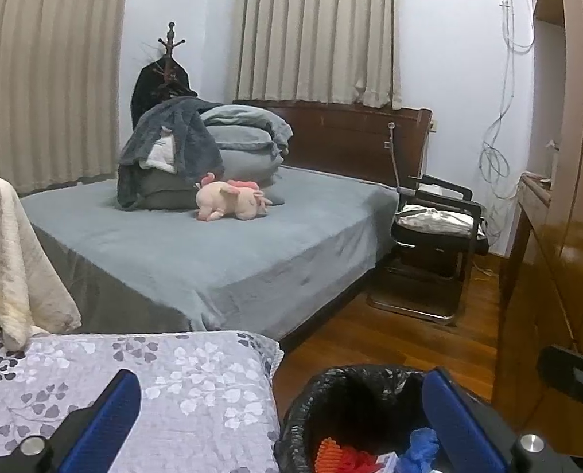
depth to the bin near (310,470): 32.7 cm
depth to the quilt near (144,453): 35.2 cm
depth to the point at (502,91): 199.3 cm
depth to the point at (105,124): 247.6 cm
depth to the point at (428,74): 223.3 cm
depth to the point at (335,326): 155.3 cm
